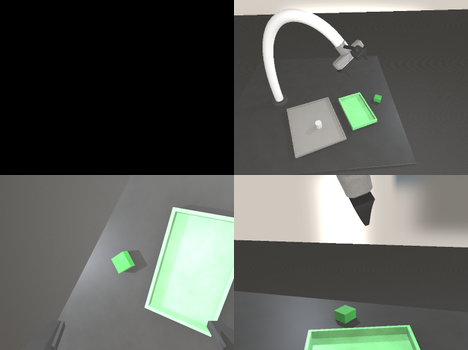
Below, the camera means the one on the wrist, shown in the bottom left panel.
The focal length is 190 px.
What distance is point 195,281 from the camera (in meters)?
0.377

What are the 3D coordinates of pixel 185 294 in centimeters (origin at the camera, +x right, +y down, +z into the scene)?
(14.2, 6.6, 38.8)

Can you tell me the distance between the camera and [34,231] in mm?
1974

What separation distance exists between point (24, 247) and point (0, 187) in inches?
31.01

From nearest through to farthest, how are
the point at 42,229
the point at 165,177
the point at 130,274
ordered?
the point at 165,177, the point at 130,274, the point at 42,229

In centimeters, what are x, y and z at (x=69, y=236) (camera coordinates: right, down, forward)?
(-44.2, -24.4, 174.8)

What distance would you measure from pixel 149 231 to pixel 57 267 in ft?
5.230

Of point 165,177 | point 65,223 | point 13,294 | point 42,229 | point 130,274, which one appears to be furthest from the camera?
point 13,294

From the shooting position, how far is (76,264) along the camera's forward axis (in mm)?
1740

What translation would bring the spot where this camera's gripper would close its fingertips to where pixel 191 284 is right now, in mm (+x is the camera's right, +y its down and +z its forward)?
(139, 3, 253)

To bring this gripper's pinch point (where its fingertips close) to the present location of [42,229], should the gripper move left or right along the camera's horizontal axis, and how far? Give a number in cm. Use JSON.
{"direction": "left", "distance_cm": 77.2}

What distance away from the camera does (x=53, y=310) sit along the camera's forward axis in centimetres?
194.9

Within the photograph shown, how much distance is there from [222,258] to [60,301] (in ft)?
5.769

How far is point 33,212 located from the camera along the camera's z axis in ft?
6.397

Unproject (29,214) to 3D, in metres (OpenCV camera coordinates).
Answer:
(-0.928, -0.510, 1.985)

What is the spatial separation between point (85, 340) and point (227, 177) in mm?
515

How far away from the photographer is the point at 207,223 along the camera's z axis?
357 millimetres

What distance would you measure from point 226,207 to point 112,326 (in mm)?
371

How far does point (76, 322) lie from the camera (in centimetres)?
54.6

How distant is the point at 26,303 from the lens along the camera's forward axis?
2.158 metres

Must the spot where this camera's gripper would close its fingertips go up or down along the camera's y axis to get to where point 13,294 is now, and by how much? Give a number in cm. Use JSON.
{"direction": "down", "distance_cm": 34.5}

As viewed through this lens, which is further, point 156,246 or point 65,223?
point 65,223

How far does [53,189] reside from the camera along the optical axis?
178.7 centimetres

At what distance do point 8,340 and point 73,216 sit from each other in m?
1.880

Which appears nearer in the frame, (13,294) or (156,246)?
(156,246)

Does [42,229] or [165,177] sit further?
[42,229]

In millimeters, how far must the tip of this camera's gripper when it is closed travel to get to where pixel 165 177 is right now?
352
